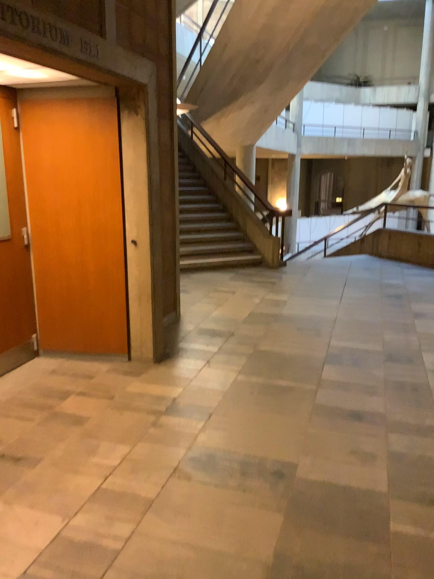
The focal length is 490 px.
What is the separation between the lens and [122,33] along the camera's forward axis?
3.69 metres

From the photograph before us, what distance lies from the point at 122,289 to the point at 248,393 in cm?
125

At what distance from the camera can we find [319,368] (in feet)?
12.7

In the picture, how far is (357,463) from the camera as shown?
2.60 metres

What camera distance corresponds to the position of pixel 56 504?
228cm

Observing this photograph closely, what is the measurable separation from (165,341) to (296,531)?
2.15 metres

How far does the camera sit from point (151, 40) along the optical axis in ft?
13.4

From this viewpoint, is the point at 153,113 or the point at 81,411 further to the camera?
the point at 153,113

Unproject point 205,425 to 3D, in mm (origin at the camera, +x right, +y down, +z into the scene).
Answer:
(-64, 878, 2998)

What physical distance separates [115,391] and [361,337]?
7.84 ft

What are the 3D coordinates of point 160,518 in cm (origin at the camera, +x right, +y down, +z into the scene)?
(-25, 106, 219)

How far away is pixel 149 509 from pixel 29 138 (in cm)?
274

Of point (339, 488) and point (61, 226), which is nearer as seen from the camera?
point (339, 488)

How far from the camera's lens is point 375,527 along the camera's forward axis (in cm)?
213

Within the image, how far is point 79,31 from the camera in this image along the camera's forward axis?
2.63 metres

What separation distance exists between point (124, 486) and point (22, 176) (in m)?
2.43

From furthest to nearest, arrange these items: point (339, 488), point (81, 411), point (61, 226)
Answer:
point (61, 226) > point (81, 411) > point (339, 488)

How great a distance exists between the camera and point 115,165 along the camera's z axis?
3596 millimetres

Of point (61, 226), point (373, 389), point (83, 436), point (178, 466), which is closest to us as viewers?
point (178, 466)

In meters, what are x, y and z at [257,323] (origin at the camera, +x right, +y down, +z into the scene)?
(0.43, 0.41, 4.98)

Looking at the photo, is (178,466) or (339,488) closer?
(339,488)

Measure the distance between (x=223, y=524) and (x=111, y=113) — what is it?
280cm

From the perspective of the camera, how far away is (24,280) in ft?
12.6
